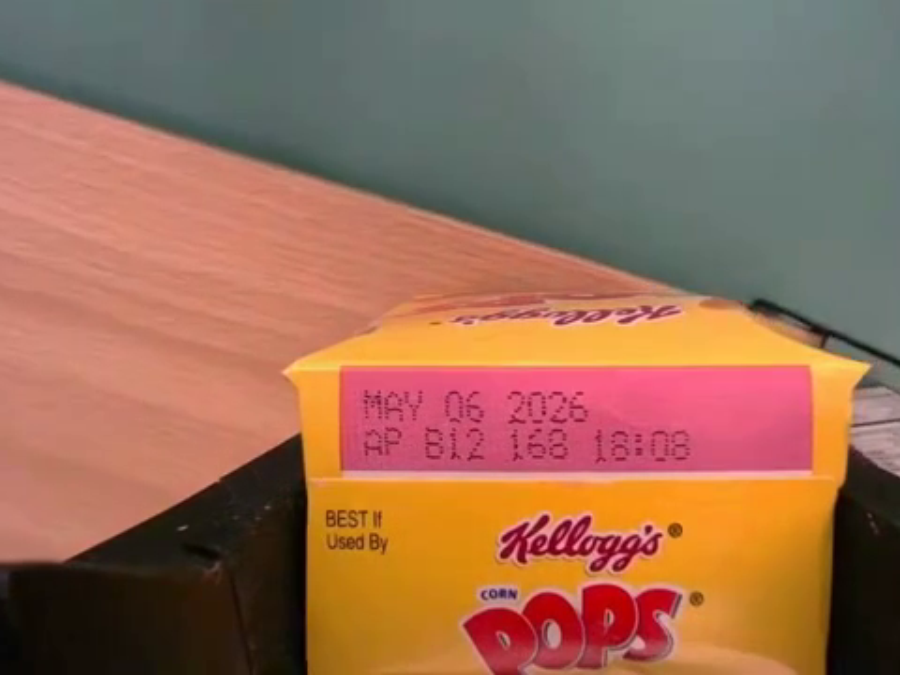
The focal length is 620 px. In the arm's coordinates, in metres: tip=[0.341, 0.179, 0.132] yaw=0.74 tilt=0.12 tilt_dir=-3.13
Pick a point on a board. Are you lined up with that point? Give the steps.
Board: pixel (109, 282)
Going straight down, the gripper lands at: (560, 443)
Offset right in the image ≈ -0.146 m
Offset up in the image ≈ 0.010 m
Image right, in the arm's axes = (cos(yaw), sin(yaw)) = (cos(0.74), sin(0.74)) = (0.738, 0.674)
Image up, in the arm's axes = (-sin(yaw), cos(yaw)) = (-0.674, 0.738)
Move = offset right * image right + offset up * image up = -0.146 * (0.738, 0.674) + 0.010 * (-0.674, 0.738) = (-0.114, -0.091) m
New position = tip + move = (0.341, 0.179) + (-0.114, -0.091) = (0.227, 0.088) m
Distance to move = sqrt((-0.114)^2 + (-0.091)^2) = 0.146 m
Lined up (within 0.02 m)? 0.146 >= 0.02, so no
